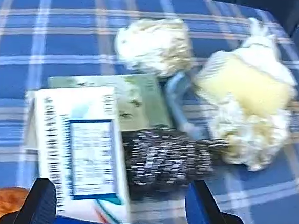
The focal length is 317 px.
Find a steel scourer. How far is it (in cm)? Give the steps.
Location: (166, 158)
Endpoints: (170, 128), (180, 187)
Span in the image = √((180 − 170)² + (187 − 128)²) = 60 px
Physical span ≈ 3.9 cm
Depth = focal length × physical span / span in the image = 317 × 3.9 / 60 = 20.6 cm
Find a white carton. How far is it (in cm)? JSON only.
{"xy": [79, 148], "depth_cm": 18.5}
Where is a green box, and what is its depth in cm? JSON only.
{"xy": [130, 97], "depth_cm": 23.5}
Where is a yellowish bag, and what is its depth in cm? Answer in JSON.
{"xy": [248, 91], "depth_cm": 26.6}
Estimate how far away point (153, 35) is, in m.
0.260
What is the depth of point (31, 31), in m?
0.320
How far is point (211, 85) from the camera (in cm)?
27.5
